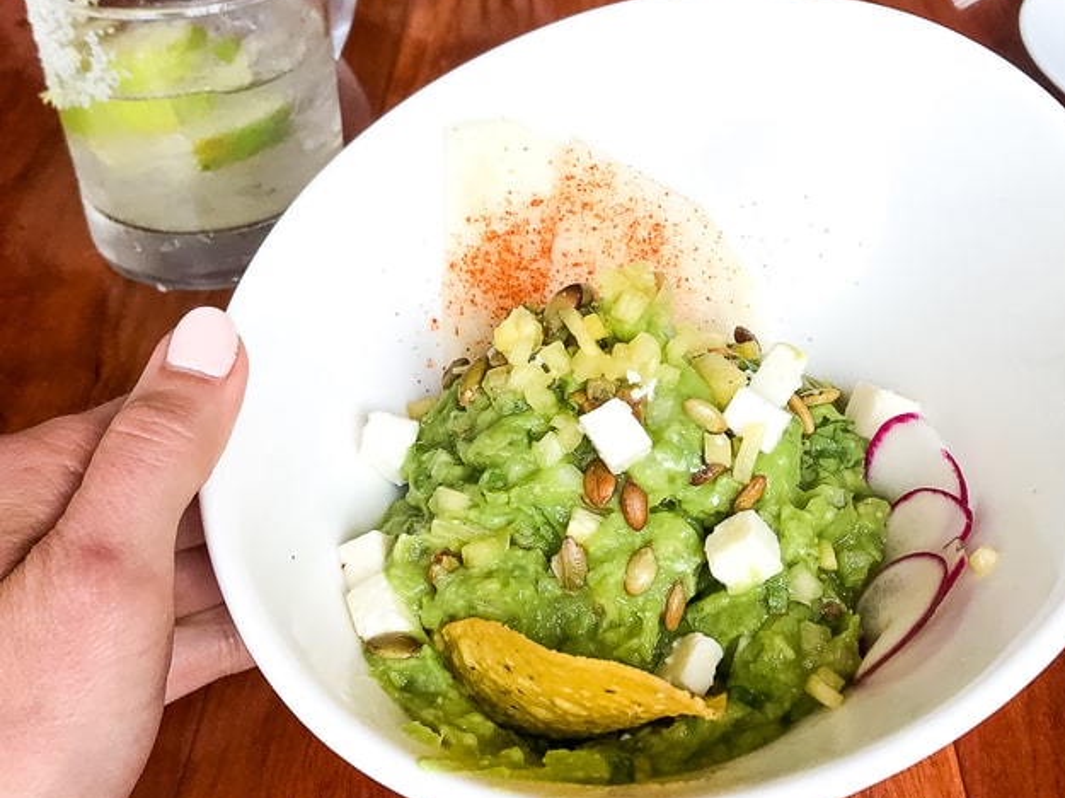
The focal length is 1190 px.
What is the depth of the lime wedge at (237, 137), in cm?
34.5
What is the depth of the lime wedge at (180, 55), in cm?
33.7
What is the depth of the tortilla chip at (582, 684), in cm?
22.2
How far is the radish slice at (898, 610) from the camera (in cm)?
24.7
